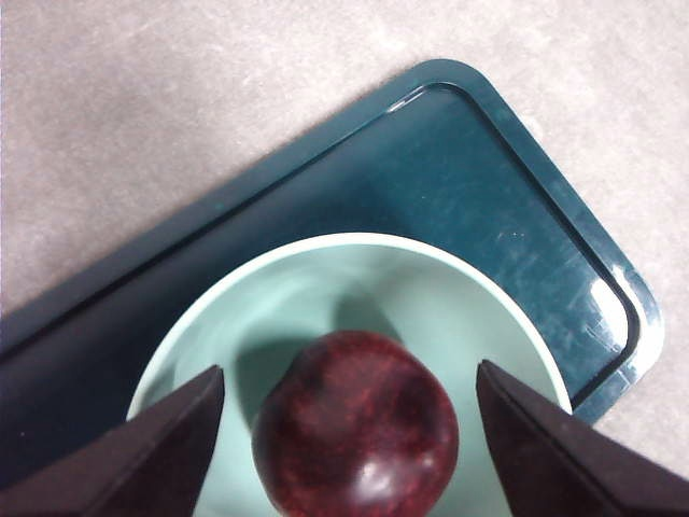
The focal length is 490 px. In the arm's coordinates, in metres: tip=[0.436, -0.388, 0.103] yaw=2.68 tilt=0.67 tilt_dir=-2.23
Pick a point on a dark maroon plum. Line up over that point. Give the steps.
Dark maroon plum: at (355, 425)
Spot straight below the gripper: (351, 378)
Offset right in the image: about 0.000 m
Offset up in the image: about -0.012 m
Image right, in the arm's axes = (cos(yaw), sin(yaw)) = (cos(2.68), sin(2.68)) = (-0.895, 0.445)
Image up, in the arm's axes = (-sin(yaw), cos(yaw)) = (-0.445, -0.895)
Move = offset right * image right + offset up * image up = 0.000 * (-0.895, 0.445) + (-0.012) * (-0.445, -0.895) = (0.005, 0.011) m
New position = tip + move = (0.436, -0.388) + (0.005, 0.011) = (0.441, -0.377) m
Length of the move = sqrt(0.005^2 + 0.011^2) = 0.012 m
Lined up to begin with (within 0.02 m)? 0.012 < 0.02, so yes
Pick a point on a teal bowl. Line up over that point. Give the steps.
Teal bowl: at (458, 312)
Spot straight below the gripper: (351, 378)
Offset right in the image: about 0.038 m
Offset up in the image: about 0.022 m
Image right, in the arm's axes = (cos(yaw), sin(yaw)) = (cos(2.68), sin(2.68)) = (-0.895, 0.445)
Image up, in the arm's axes = (-sin(yaw), cos(yaw)) = (-0.445, -0.895)
Move = offset right * image right + offset up * image up = 0.038 * (-0.895, 0.445) + 0.022 * (-0.445, -0.895) = (-0.044, -0.003) m
New position = tip + move = (0.436, -0.388) + (-0.044, -0.003) = (0.392, -0.391) m
Length of the move = sqrt((-0.044)^2 + (-0.003)^2) = 0.044 m
Lined up to begin with (within 0.02 m)? 0.044 >= 0.02, so no
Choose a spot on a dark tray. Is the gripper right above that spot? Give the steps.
Dark tray: at (484, 194)
Spot straight below the gripper: (351, 378)
Offset right in the image: about 0.067 m
Offset up in the image: about 0.081 m
Image right, in the arm's axes = (cos(yaw), sin(yaw)) = (cos(2.68), sin(2.68)) = (-0.895, 0.445)
Image up, in the arm's axes = (-sin(yaw), cos(yaw)) = (-0.445, -0.895)
Move = offset right * image right + offset up * image up = 0.067 * (-0.895, 0.445) + 0.081 * (-0.445, -0.895) = (-0.096, -0.043) m
New position = tip + move = (0.436, -0.388) + (-0.096, -0.043) = (0.340, -0.431) m
Length of the move = sqrt((-0.096)^2 + (-0.043)^2) = 0.105 m
Lined up (within 0.02 m)? 0.105 >= 0.02, so no
